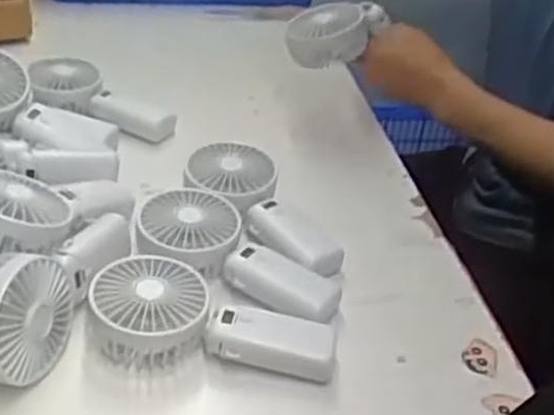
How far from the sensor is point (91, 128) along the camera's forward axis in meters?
0.768

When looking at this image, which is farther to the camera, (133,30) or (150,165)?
(133,30)

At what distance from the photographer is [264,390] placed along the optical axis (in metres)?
0.539

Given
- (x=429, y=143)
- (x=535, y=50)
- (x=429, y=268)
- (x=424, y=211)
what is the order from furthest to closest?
(x=429, y=143) > (x=535, y=50) > (x=424, y=211) > (x=429, y=268)

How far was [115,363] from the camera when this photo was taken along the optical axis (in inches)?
21.45

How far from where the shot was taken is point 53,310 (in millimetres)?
518

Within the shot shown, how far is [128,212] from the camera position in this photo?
69.4 centimetres

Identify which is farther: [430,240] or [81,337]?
[430,240]

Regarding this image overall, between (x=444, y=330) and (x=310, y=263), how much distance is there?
121mm

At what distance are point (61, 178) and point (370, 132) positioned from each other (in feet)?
1.061

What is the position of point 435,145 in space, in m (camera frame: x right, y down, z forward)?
(0.379, -0.149, 1.807)

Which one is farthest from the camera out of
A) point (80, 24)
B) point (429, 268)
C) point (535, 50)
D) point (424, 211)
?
point (80, 24)

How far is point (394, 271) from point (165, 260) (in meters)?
0.207

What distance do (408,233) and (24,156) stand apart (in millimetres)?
364

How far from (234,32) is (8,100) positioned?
50.8cm

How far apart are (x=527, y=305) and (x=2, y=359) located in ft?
1.918

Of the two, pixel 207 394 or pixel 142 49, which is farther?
pixel 142 49

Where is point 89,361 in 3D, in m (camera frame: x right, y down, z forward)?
(-0.136, 0.112, 0.544)

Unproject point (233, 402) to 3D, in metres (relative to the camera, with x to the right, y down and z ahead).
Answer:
(-0.031, 0.138, 0.532)

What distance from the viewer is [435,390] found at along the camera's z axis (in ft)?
1.818

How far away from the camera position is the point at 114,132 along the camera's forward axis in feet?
2.570

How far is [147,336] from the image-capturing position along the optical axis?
520 mm

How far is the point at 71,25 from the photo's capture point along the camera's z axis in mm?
1115
